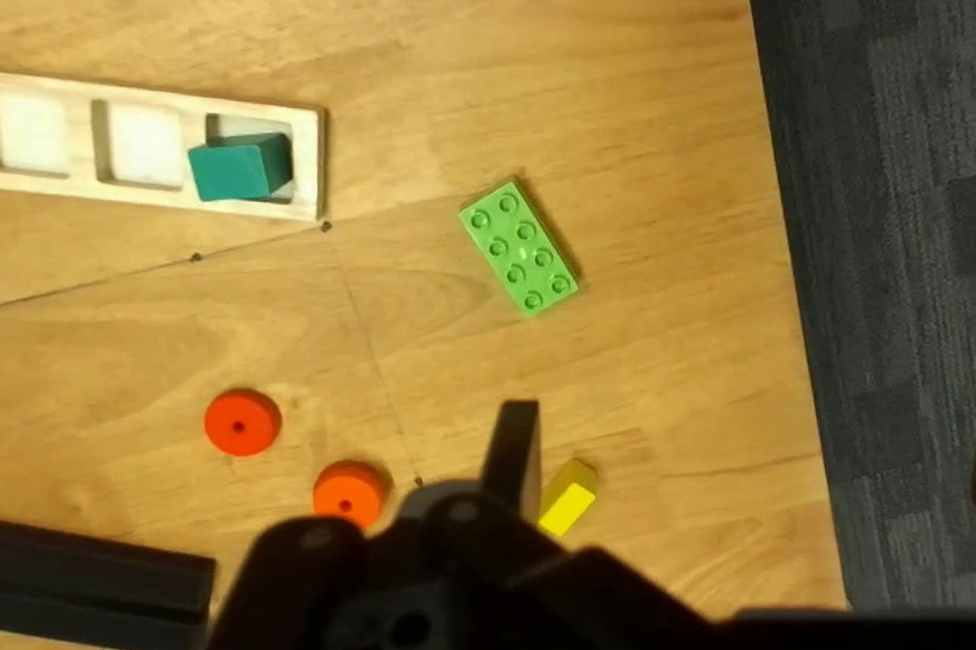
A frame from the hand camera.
**Question:** If a horizontal line swept up the image from its bottom edge, which would it touch first, the orange disc or the teal block @ (238, 170)?
**Answer:** the orange disc

**Question:** In a horizontally flipped copy of this image, which side of the orange disc would the loose yellow block @ (570, 498) be on, right or left?
**Answer:** left

**Question:** In image pixel coordinates, with x growing rightward, does the loose yellow block @ (570, 498) have a smaller x value than the orange disc?
**Answer:** no

